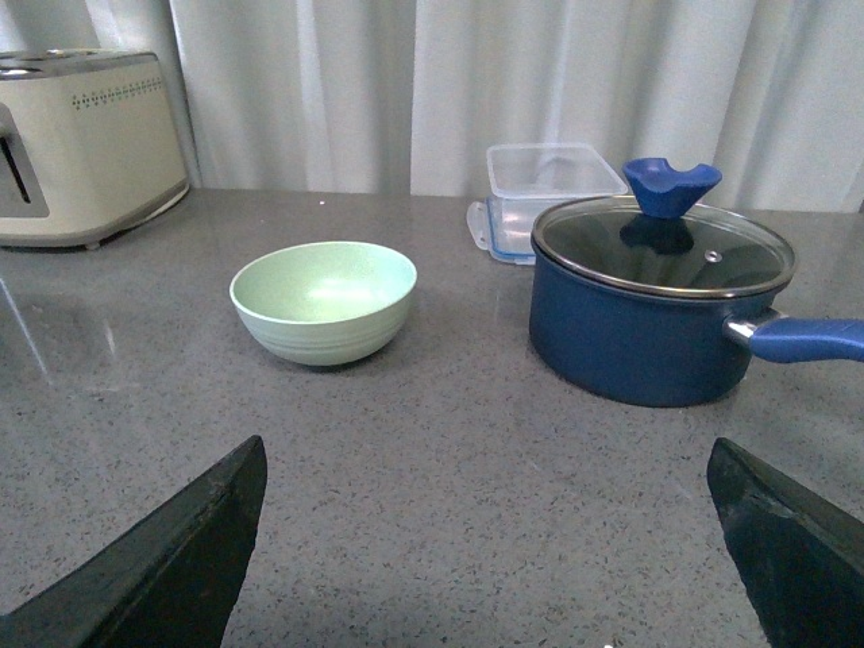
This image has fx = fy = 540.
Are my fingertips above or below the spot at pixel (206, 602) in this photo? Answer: Above
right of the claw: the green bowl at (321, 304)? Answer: Nope
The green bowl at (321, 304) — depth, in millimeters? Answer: About 442 mm
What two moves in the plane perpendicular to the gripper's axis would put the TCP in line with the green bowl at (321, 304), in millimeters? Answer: Left 100 mm and down 133 mm
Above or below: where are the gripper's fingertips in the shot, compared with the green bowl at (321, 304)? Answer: Below
